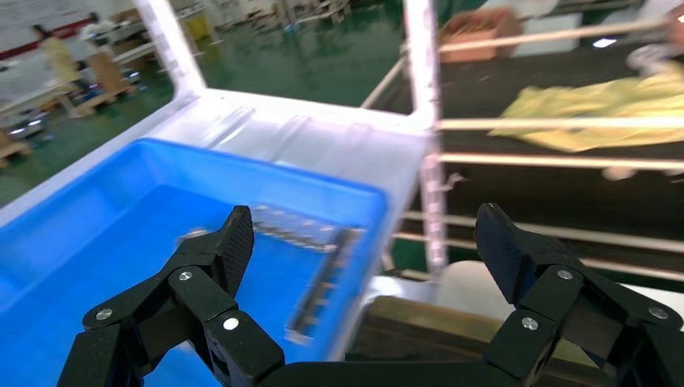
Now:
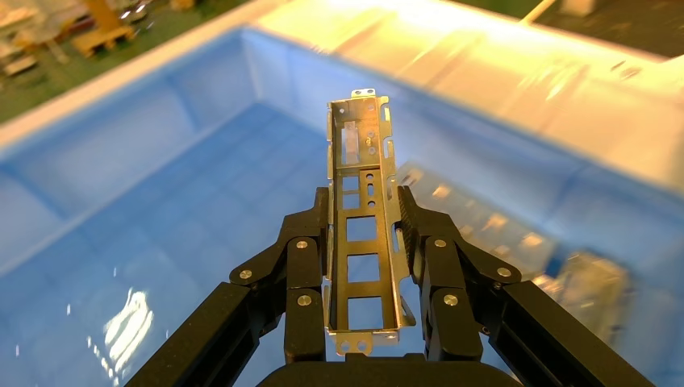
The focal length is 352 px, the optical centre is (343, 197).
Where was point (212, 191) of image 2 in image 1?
[133, 248]
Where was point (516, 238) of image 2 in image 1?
[320, 230]
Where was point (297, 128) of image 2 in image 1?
[189, 198]
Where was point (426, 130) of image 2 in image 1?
[262, 182]
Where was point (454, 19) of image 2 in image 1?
[294, 108]
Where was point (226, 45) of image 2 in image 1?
[130, 153]
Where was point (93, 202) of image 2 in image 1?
[45, 273]
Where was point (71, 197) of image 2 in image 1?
[29, 271]
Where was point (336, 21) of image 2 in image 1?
[214, 120]
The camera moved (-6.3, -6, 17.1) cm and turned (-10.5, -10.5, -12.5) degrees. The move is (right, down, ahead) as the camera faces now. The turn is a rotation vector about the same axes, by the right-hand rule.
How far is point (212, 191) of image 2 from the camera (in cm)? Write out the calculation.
Same point in image 1: (133, 248)
Lens distortion: small
With the camera's turn undone = (133, 248) rotated by (10.5, 10.5, 12.5) degrees = (213, 146)
Disparity in y = 146 - 191 = -45 px
Pixels from centre = 146 - 197 = -51 px
Depth = (focal length × move down - pixels from centre × move ahead) / disparity = (352 × (-6) - (-51) × 17.1) / (-45) = (-2112 - (-872.1)) / (-45) = -1239.9 / (-45) = 27.6 cm
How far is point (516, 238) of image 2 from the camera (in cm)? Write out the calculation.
Same point in image 1: (320, 230)
Lens distortion: small
With the camera's turn undone = (320, 230) rotated by (10.5, 10.5, 12.5) degrees = (385, 167)
Disparity in x = 385 - 516 = -131 px
Pixels from centre = 385 - 343 = 42 px
Depth = (focal length × move right - pixels from centre × move ahead) / disparity = (352 × (-6.3) - 42 × 17.1) / (-131) = (-2217.6 - 718.2) / (-131) = -2935.8 / (-131) = 22.4 cm
